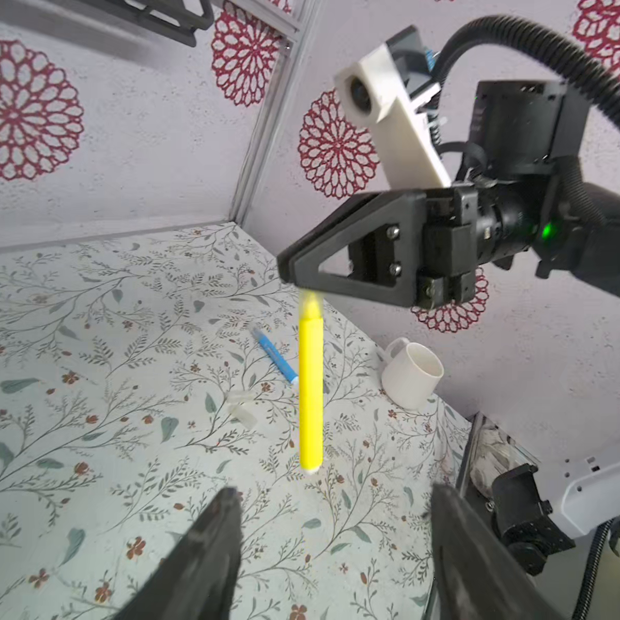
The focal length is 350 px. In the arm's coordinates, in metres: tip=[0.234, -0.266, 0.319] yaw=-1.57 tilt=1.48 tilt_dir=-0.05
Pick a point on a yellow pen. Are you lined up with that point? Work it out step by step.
Yellow pen: at (312, 321)
Where the gripper would land if it went straight down: below the picture
Offset right in the picture ≈ -0.009 m
Offset up in the picture ≈ 0.103 m
Picture right, in the arm's axes = (cos(yaw), sin(yaw)) = (cos(-1.57), sin(-1.57)) = (0.001, -1.000)
Picture up, in the arm's axes = (-sin(yaw), cos(yaw)) = (1.000, 0.001)
Move = offset right * picture right + offset up * picture up = -0.009 * (0.001, -1.000) + 0.103 * (1.000, 0.001) = (0.103, 0.009) m
Goal = tip + move = (0.234, -0.266) + (0.103, 0.009) = (0.337, -0.257) m
Length of the move = sqrt(0.103^2 + 0.009^2) = 0.103 m
Lined up (within 0.02 m)? 0.103 >= 0.02, so no
